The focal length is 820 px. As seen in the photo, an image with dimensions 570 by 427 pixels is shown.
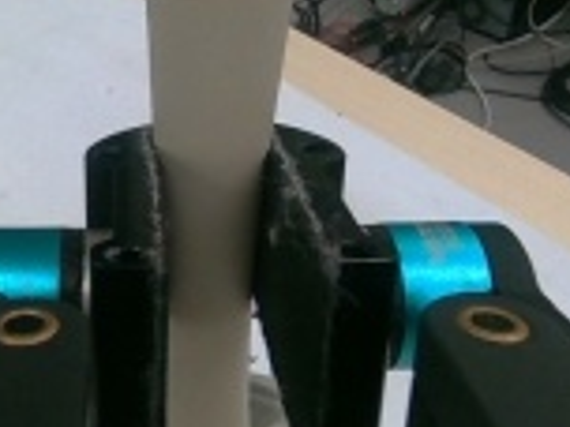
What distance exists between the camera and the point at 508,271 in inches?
3.29

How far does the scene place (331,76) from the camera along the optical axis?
1.790ft

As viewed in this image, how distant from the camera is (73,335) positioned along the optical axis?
64 millimetres

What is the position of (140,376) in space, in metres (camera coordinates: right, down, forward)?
(-0.014, 0.016, 0.077)

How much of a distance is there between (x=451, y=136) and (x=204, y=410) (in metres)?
0.418

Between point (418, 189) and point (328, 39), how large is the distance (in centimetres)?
136.0

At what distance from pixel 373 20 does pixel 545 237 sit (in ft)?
4.740

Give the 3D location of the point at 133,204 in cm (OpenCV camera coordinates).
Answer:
(-1.6, -0.1, 8.6)

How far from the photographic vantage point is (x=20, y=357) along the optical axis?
61 mm

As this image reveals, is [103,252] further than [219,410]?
No

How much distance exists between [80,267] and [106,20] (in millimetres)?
544

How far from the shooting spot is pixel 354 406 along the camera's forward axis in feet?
0.273

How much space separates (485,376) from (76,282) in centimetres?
3.7

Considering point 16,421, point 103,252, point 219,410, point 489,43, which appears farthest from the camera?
point 489,43

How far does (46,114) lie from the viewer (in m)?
0.503

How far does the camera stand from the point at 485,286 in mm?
82

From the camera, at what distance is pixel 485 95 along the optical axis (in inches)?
64.93

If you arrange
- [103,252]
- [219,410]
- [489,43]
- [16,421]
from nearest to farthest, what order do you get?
[16,421], [103,252], [219,410], [489,43]

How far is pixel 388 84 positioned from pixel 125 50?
0.179 metres

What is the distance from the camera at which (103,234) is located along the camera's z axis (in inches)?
3.25

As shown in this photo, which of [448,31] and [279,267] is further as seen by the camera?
[448,31]

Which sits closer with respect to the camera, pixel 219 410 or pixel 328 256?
pixel 328 256

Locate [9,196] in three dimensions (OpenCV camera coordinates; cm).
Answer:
(-15.7, -0.9, 44.6)
